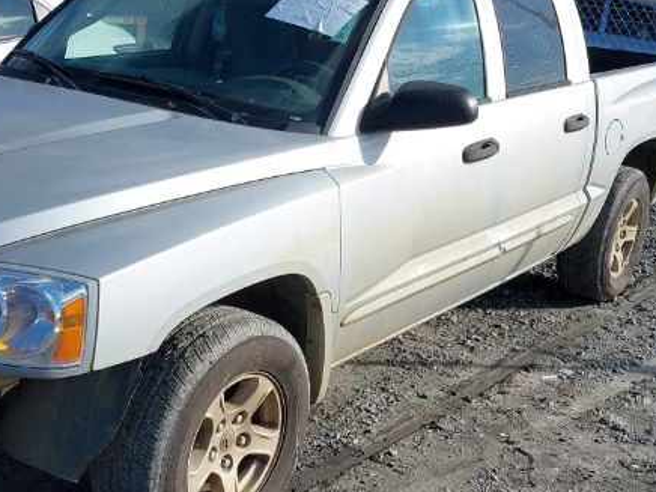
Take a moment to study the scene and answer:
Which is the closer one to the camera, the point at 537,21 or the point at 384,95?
the point at 384,95

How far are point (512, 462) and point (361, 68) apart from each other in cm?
167

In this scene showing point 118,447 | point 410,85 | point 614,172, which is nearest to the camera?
point 118,447

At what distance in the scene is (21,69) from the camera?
452 centimetres

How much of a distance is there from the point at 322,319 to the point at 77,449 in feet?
3.39

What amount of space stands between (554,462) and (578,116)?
167cm

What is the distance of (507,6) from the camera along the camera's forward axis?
5021mm

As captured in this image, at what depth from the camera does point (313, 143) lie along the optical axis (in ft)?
12.5

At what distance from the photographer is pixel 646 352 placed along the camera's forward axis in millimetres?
5910

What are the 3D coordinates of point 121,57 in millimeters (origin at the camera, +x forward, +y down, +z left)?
(4473, -743, 820)

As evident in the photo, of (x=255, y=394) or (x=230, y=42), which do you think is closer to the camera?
(x=255, y=394)

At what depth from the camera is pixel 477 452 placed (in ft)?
15.0

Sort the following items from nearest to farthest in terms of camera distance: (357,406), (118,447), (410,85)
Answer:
1. (118,447)
2. (410,85)
3. (357,406)

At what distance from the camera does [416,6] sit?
173 inches

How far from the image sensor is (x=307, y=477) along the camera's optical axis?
165 inches

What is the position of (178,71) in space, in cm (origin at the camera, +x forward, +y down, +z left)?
(424, -65, 56)

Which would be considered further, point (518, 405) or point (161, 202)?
point (518, 405)

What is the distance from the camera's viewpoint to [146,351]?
3.05m

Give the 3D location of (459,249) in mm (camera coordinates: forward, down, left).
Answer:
(4592, 14, -527)

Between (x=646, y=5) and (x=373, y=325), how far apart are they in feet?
33.2

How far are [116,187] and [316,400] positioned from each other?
3.90ft

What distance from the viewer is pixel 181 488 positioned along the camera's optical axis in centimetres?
327

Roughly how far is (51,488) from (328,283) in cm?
125
